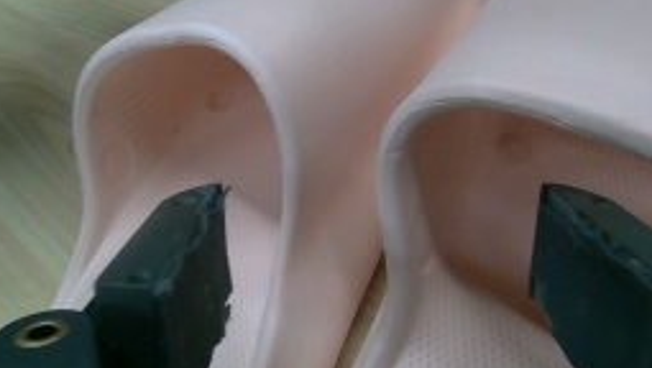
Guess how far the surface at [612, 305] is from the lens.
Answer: 8 cm
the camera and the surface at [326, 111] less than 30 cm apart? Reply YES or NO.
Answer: YES
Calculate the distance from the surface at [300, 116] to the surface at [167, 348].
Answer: 7 cm
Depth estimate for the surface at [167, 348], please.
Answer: 7 cm
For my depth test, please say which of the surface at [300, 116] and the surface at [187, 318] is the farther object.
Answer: the surface at [300, 116]
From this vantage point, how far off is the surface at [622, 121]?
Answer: 8 cm
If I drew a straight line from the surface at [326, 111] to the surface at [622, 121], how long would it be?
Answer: 7 cm
